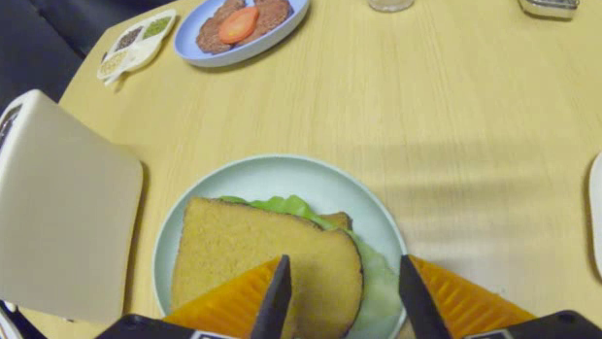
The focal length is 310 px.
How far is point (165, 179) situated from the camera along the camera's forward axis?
32.1 centimetres

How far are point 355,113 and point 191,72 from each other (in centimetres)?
24.5

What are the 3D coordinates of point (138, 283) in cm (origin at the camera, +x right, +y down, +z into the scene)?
(-17.5, 14.3, 27.6)

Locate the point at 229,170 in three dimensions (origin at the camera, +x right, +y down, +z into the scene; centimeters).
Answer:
(-5.9, 0.2, 25.6)

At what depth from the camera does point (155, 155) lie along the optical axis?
341 millimetres

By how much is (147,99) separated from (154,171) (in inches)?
5.46

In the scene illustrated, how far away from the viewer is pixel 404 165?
24.1 centimetres

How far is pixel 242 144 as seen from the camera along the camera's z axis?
0.307 metres

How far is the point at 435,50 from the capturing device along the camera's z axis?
281 mm

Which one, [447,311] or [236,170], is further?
[236,170]

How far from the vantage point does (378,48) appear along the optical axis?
0.308m

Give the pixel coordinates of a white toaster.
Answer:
[51,214]

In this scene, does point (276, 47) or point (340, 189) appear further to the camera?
point (276, 47)

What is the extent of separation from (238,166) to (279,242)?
102 millimetres

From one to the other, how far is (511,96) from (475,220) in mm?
137

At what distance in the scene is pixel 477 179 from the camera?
0.213 metres

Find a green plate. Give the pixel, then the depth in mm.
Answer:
(289, 175), 249 mm

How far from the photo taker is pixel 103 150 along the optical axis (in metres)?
0.260

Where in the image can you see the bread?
[260,257]

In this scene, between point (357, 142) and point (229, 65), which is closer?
point (357, 142)

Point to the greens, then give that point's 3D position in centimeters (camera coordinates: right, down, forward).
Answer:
[377, 277], at (4.6, 8.2, 18.9)

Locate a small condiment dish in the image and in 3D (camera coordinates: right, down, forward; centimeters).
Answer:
[136,44], at (-30.1, -23.4, 45.3)
